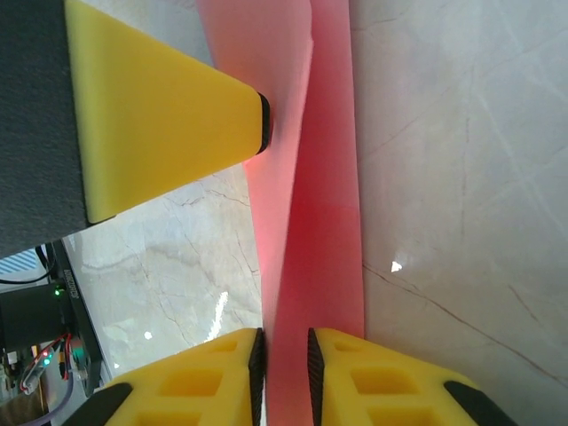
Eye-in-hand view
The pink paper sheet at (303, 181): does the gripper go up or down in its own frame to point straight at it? up
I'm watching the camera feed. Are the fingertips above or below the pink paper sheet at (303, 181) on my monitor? below
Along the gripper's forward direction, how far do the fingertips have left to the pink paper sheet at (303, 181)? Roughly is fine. 0.02 meters
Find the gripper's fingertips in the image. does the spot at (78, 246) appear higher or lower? higher
